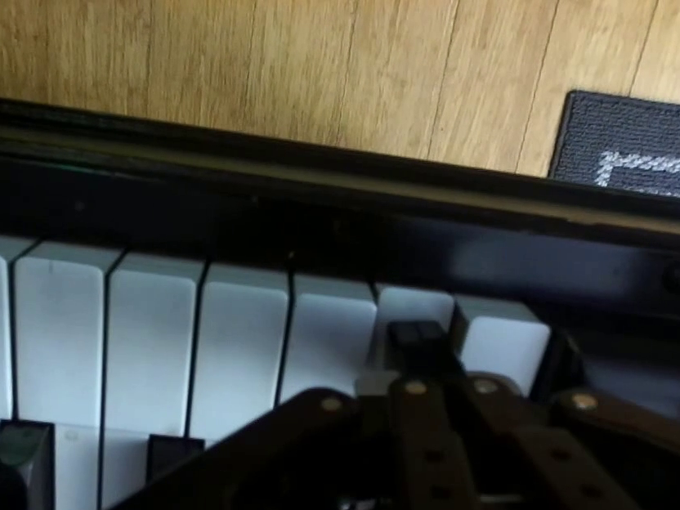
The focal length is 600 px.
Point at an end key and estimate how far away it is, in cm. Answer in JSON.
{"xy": [505, 346], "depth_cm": 16.6}
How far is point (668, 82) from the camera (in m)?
0.881
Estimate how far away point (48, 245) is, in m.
0.165
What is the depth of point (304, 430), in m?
0.111
